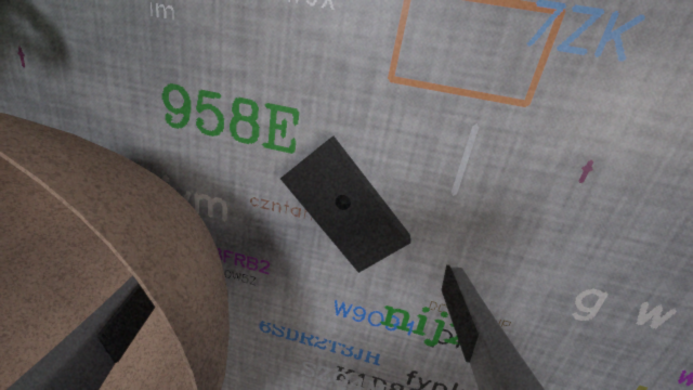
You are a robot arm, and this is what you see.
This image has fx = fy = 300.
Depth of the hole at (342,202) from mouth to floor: 0.8 centimetres
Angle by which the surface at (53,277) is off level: 50 deg
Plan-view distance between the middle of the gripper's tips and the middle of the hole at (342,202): 1.0 centimetres
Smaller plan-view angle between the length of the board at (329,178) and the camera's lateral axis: 51 deg
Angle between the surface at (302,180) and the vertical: 90 deg
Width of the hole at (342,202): 0.8 centimetres
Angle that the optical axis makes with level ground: 67 deg
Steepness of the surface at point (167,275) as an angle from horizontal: 82 deg
